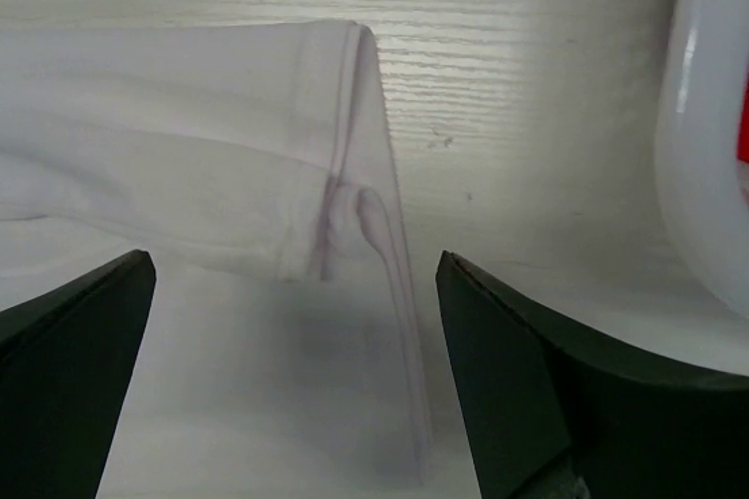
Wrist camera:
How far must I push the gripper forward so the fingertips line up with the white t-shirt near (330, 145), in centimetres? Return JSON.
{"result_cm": 7.2}
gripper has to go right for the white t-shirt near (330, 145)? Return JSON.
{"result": true}
